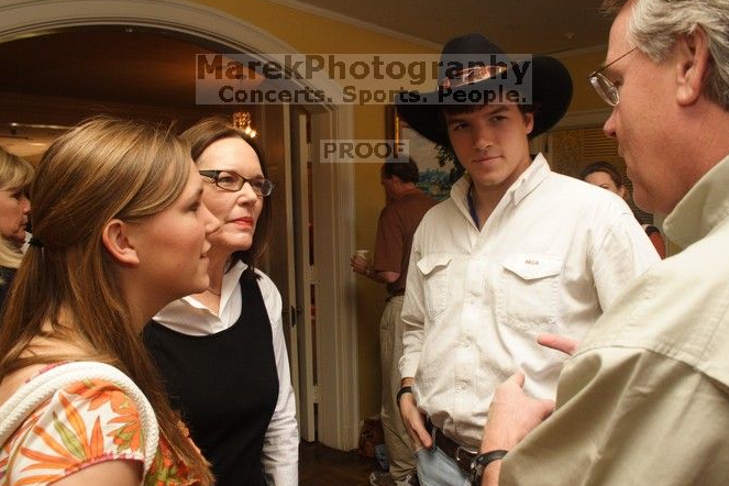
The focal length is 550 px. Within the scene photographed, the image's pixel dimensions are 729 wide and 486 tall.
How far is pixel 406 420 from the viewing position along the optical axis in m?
1.51

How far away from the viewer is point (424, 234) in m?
1.64

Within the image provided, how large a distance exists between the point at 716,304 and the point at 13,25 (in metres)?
2.91

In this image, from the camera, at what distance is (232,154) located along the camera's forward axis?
1.46 m

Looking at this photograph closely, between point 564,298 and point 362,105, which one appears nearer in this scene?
point 564,298

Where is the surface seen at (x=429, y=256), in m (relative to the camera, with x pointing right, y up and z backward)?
(0.19, -0.04, -1.57)

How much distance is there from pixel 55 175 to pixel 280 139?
3.05 meters

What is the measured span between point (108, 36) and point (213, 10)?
169 cm

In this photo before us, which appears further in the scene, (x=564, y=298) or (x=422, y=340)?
(x=422, y=340)

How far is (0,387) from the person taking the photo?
0.72 metres

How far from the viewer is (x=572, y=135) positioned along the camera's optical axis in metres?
5.08

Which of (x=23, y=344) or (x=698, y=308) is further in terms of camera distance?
(x=23, y=344)

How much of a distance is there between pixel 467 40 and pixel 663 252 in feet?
8.14

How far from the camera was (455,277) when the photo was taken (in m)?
1.47

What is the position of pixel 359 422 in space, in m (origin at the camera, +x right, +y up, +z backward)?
(-0.04, -1.32, -4.03)

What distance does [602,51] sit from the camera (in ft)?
15.5

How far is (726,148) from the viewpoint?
616mm

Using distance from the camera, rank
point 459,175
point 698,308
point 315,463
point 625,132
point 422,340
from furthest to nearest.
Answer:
point 459,175 > point 315,463 > point 422,340 > point 625,132 > point 698,308

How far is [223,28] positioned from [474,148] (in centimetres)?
219

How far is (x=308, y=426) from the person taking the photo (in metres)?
4.09

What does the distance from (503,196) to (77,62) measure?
16.6 feet

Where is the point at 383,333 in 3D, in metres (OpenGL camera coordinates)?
(0.13, -0.61, -3.67)

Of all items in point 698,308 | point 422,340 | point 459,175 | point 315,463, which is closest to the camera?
point 698,308
